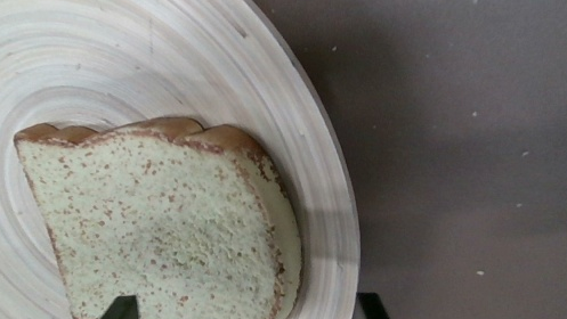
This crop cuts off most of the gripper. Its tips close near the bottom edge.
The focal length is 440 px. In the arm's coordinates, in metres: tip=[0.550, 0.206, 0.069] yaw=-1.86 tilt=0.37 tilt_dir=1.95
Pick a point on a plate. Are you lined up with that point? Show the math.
Plate: pixel (59, 9)
Where the gripper would land: (271, 262)
Gap right in the picture ~ -0.102 m
Gap up in the picture ~ 0.104 m
Picture right, in the arm's axes = (cos(yaw), sin(yaw)) = (cos(-1.86), sin(-1.86)) = (-0.285, -0.958)
Picture up, in the arm's axes = (-sin(yaw), cos(yaw)) = (0.958, -0.285)
Move = gap right * picture right + gap up * picture up = -0.102 * (-0.285, -0.958) + 0.104 * (0.958, -0.285) = (0.129, 0.068) m
Goal = tip + move = (0.550, 0.206) + (0.129, 0.068) = (0.679, 0.274) m
Length of the move = sqrt(0.129**2 + 0.068**2) = 0.146 m
Lined up (within 0.02 m)? 0.146 >= 0.02, so no
